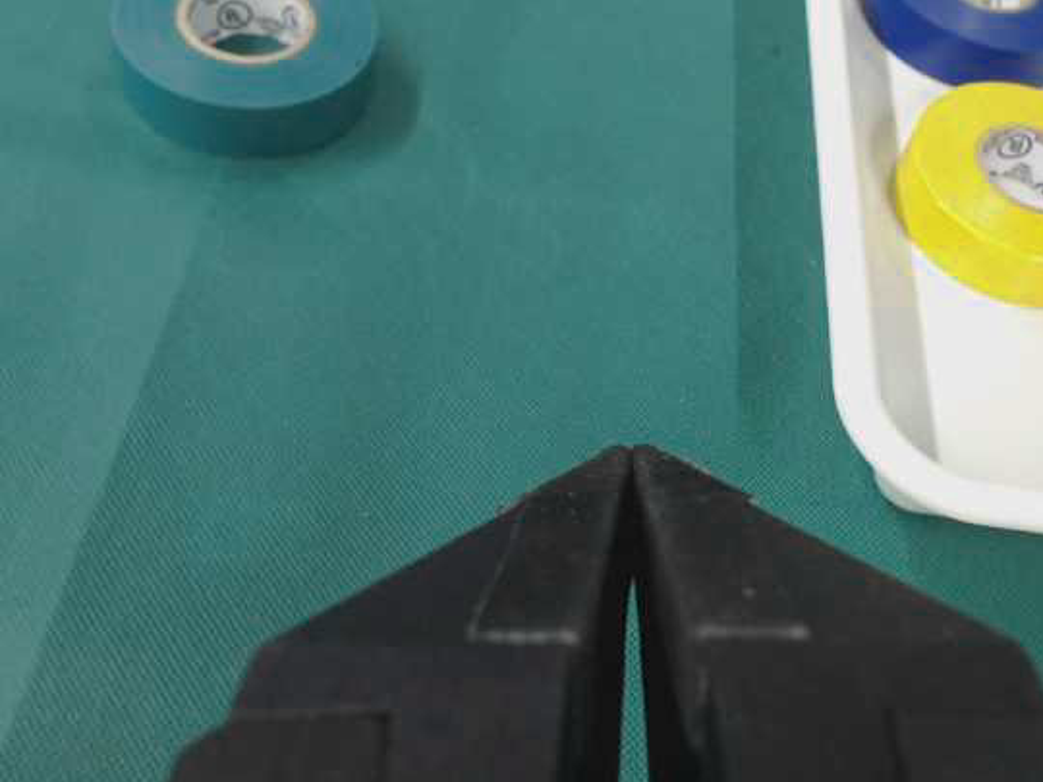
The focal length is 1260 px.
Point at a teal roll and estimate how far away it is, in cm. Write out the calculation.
Position in the image: (155, 62)
Edges: (122, 62), (371, 62)
Apparent span = 371 − 122 = 249 px
Real span ≈ 6.3 cm
Distance = focal length × real span / apparent span = 1260 × 6.3 / 249 = 31.9 cm
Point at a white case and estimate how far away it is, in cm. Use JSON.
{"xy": [1022, 410], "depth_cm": 31.4}
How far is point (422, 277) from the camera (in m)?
0.314
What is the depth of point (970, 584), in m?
0.283
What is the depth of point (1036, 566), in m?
0.288
